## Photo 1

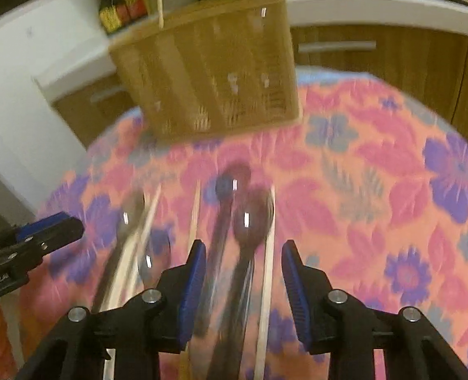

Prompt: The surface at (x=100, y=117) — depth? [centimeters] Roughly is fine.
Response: 56 centimeters

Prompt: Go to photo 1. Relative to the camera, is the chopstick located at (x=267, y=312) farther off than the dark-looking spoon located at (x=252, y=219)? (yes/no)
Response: no

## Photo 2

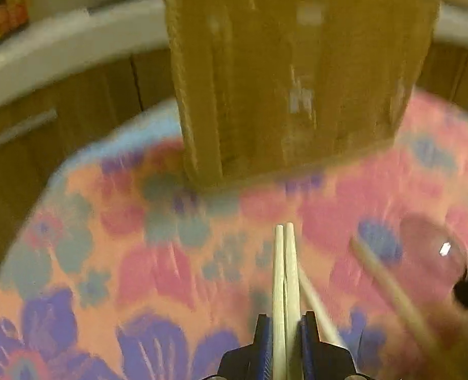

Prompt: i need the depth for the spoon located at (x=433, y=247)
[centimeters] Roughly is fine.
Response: 18 centimeters

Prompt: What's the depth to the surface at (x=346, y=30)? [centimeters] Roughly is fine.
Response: 16 centimeters

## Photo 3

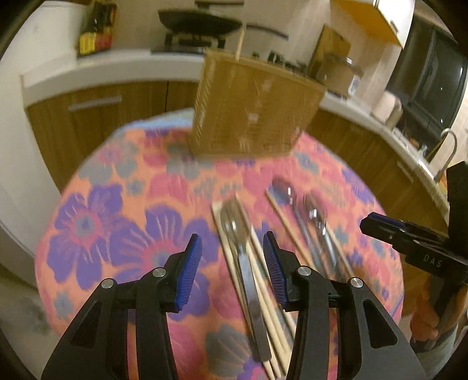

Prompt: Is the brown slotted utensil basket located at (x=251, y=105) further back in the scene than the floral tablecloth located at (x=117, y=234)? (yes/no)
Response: yes

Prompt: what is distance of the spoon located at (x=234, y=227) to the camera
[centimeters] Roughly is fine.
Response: 19 centimeters

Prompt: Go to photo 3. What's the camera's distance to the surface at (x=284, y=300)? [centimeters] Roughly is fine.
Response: 6 centimeters

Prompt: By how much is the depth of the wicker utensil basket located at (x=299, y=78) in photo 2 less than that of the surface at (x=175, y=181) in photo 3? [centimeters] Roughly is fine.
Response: 3 centimeters

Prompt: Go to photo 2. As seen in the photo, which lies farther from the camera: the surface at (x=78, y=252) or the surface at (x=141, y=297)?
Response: the surface at (x=78, y=252)

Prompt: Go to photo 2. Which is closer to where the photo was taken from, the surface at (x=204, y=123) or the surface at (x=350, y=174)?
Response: the surface at (x=204, y=123)

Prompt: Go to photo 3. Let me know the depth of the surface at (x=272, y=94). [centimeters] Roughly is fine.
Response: 20 centimeters

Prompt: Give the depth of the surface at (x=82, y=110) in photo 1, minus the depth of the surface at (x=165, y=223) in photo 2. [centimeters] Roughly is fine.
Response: 34 centimeters

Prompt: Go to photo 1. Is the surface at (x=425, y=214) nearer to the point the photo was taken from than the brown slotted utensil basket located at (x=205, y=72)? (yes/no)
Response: yes

